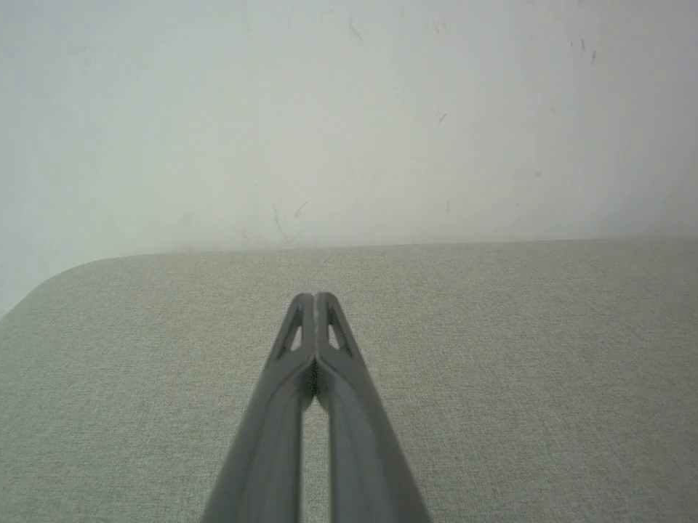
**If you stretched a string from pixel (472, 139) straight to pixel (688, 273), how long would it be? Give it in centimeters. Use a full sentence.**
distance from pixel (472, 139) to pixel (688, 273) is roughly 28.4 centimetres

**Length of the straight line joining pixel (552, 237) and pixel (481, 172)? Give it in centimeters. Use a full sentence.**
In the real scene, pixel (552, 237) and pixel (481, 172) are separated by 18.1 centimetres, point to point.

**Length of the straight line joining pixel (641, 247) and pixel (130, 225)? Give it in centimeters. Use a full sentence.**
The distance of pixel (641, 247) from pixel (130, 225) is about 70.8 centimetres.

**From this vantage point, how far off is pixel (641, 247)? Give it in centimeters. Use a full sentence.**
Relative to the camera, pixel (641, 247) sits at a depth of 43.1 centimetres.

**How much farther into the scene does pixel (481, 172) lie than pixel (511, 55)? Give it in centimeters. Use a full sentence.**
Depth-wise, pixel (481, 172) exceeds pixel (511, 55) by 8.9 centimetres.

